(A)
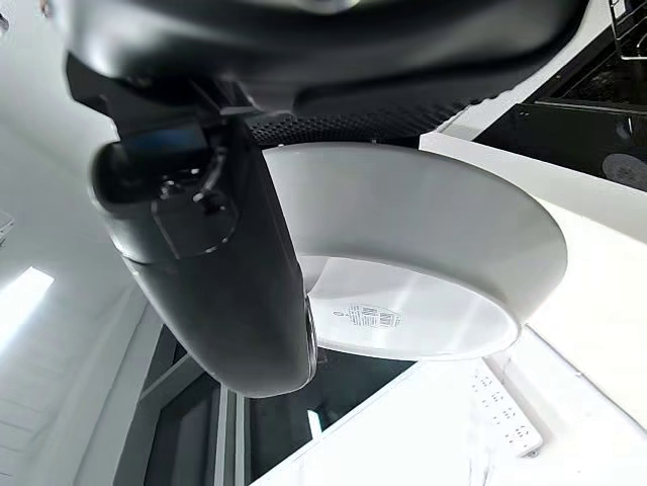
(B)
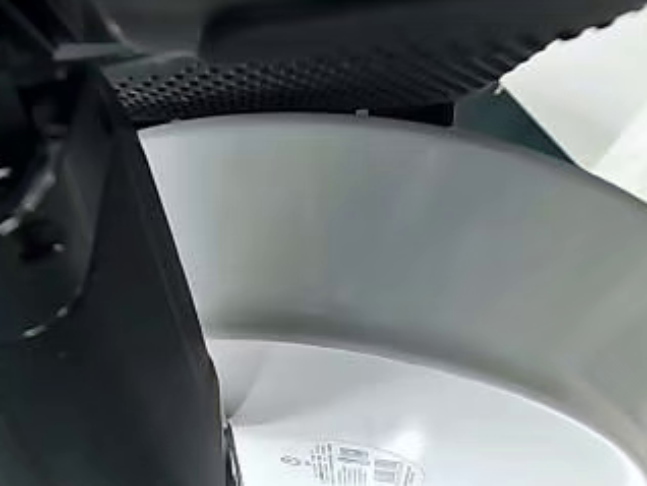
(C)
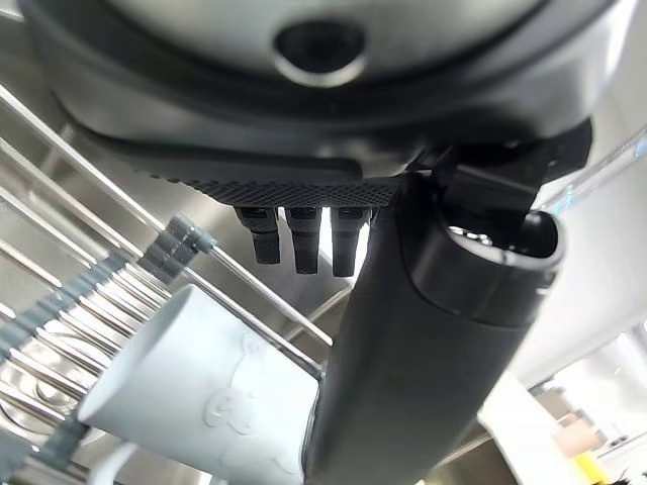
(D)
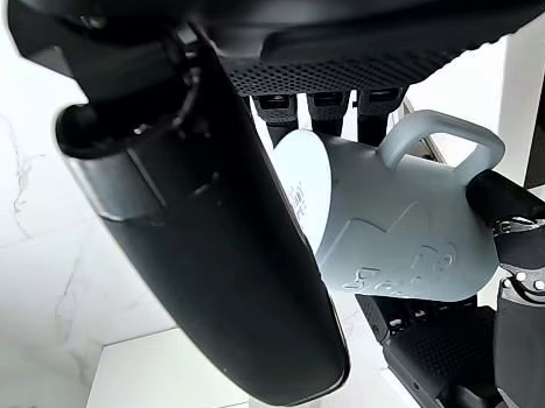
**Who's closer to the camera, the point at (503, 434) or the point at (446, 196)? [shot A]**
The point at (446, 196), it seems.

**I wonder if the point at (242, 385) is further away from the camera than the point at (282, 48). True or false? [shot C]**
true

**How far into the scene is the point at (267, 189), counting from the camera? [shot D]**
Roughly 64 mm from the viewpoint.

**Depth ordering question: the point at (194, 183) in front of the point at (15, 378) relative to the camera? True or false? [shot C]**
true

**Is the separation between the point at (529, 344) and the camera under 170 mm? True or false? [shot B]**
true

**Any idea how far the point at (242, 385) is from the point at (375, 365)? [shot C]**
I get 98 mm.

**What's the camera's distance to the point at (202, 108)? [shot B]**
I'd say 101 mm.

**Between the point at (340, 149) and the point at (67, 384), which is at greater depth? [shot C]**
Farther: the point at (67, 384)

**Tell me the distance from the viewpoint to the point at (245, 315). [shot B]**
Estimated at 107 mm.

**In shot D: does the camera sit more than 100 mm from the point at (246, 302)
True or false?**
false

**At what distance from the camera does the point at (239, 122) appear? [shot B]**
About 104 mm.

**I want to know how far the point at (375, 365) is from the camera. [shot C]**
76 mm from the camera.

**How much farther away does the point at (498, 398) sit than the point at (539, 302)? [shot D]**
The point at (498, 398) is farther by 23 mm.

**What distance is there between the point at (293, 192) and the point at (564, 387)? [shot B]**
The distance is about 59 mm.

